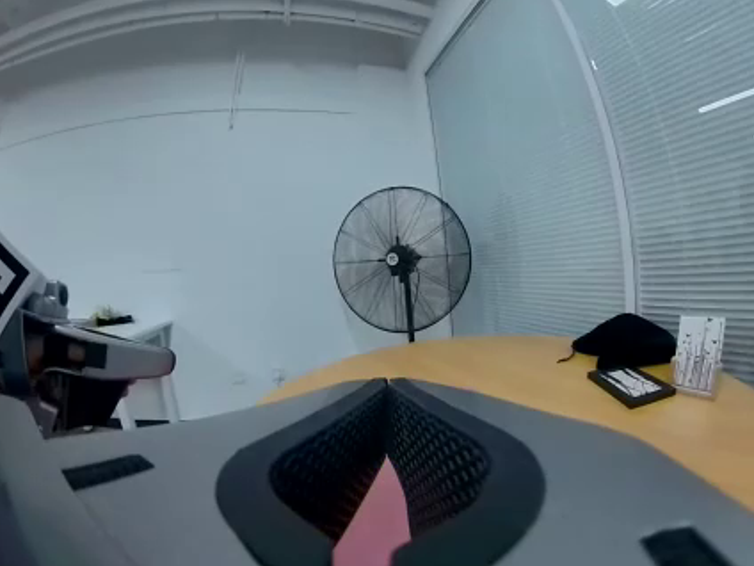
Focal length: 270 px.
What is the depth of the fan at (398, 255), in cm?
138.1
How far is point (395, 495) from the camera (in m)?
0.254
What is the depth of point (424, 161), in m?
1.753
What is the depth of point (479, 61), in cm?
119.6
